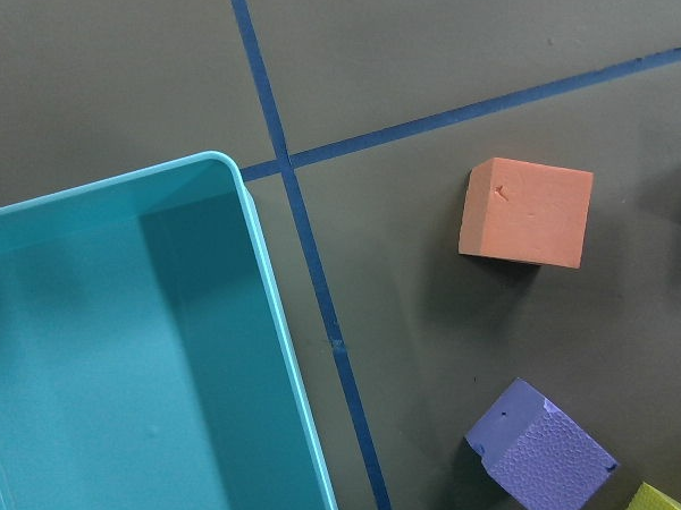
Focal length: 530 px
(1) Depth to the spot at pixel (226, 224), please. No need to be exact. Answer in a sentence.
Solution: The spot at pixel (226, 224) is at a depth of 37 cm.
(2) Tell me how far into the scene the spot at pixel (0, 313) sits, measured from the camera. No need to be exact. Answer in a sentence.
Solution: The image puts the spot at pixel (0, 313) at a depth of 37 cm.
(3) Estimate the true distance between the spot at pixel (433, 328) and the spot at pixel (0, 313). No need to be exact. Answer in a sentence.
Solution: A straight line from the spot at pixel (433, 328) to the spot at pixel (0, 313) would be 30 cm long.
